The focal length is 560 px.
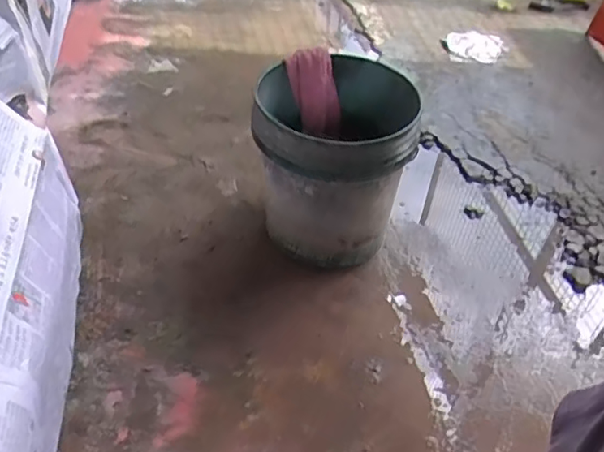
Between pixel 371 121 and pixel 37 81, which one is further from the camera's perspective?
pixel 371 121

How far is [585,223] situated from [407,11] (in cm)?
113.4

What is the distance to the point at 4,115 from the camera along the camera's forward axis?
74.8 centimetres

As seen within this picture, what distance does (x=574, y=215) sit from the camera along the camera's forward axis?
4.415 ft

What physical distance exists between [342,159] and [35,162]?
0.456m

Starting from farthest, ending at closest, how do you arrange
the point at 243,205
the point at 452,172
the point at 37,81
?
the point at 452,172 > the point at 243,205 > the point at 37,81

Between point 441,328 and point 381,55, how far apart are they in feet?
3.575

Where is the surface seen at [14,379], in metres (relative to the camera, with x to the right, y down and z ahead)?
(-0.275, 0.147, 0.539)

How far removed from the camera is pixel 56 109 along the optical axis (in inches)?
60.82

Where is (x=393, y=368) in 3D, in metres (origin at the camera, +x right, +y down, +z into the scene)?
(0.164, 0.255, 1.000)

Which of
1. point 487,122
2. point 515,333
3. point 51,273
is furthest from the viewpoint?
point 487,122

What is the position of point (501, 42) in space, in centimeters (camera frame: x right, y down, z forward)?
(76.1, -70.0, 212.7)

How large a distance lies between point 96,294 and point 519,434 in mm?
799

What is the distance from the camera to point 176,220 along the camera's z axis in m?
1.216

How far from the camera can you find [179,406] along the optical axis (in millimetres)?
916

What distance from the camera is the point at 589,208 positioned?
137.2 cm

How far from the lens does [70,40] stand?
75.03 inches

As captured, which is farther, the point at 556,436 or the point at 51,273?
the point at 51,273

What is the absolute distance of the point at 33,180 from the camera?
0.727 m

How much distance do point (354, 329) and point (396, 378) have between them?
123mm

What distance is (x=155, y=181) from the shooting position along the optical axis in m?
1.326

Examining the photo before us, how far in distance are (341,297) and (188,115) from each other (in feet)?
2.443

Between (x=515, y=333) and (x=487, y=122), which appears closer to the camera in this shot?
(x=515, y=333)
